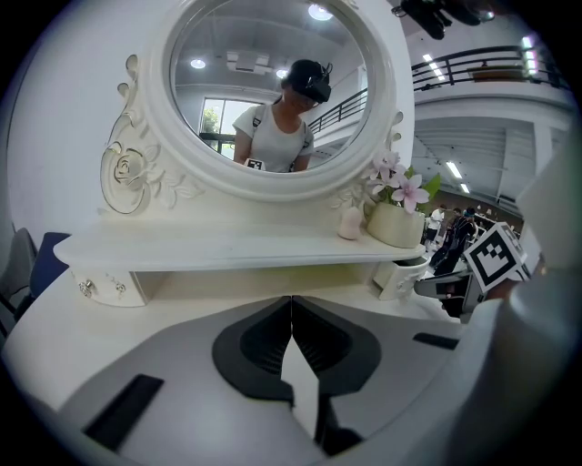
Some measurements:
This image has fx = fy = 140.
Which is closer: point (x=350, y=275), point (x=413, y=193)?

Point (x=413, y=193).

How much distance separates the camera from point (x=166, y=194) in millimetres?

179 millimeters.

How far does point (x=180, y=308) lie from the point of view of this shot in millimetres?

149 millimeters.

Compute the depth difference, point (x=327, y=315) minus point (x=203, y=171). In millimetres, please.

-104 millimeters.

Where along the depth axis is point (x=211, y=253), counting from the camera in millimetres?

139 millimeters.

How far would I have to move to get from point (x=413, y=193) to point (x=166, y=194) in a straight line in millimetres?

431 millimeters.

